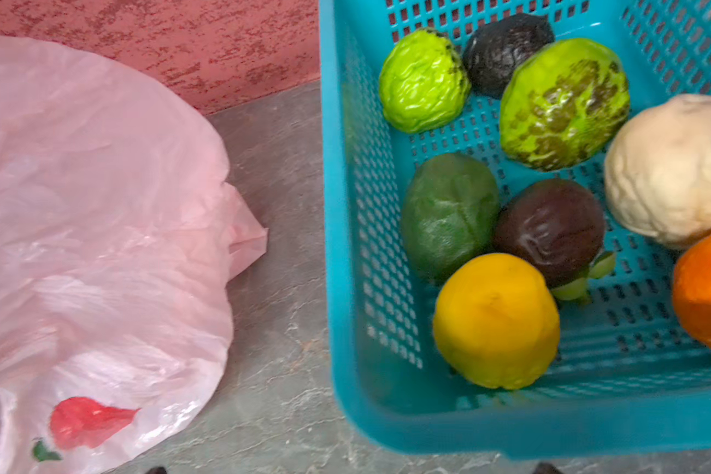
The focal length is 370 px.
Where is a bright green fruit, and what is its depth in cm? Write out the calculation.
Position in the image: (424, 85)
Opposite edges: (381, 99), (461, 63)
Size in pixels = sqrt((461 - 381)**2 + (99 - 63)**2) = 88 px
Actual size ~ 6.5 cm
Distance = focal length * actual size / size in pixels = 370 * 6.5 / 88 = 27.3 cm
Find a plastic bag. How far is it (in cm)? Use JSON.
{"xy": [42, 230], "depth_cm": 15.8}
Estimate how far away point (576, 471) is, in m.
0.203
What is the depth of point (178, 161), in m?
0.238
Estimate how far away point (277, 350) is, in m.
0.292
